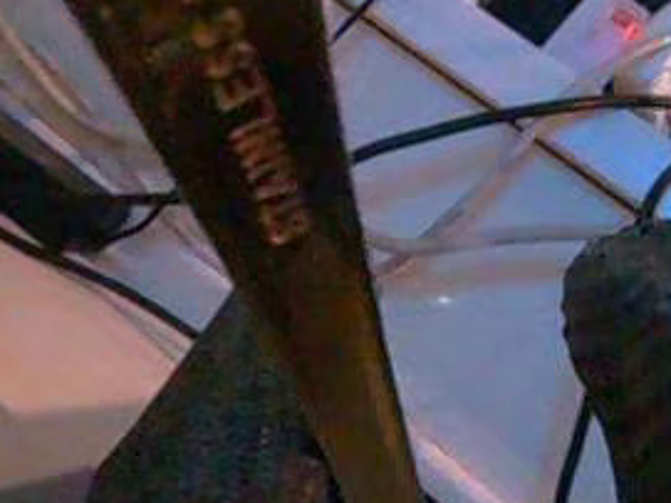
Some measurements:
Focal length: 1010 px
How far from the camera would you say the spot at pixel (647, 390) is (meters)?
0.078 meters.
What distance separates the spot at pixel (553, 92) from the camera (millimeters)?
481 millimeters.
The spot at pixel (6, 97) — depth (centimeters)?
58.5 centimeters.
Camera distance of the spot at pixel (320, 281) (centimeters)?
6.1 centimeters.
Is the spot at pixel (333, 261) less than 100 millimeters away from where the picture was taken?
Yes.
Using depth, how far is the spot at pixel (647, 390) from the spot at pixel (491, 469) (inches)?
16.9 inches.
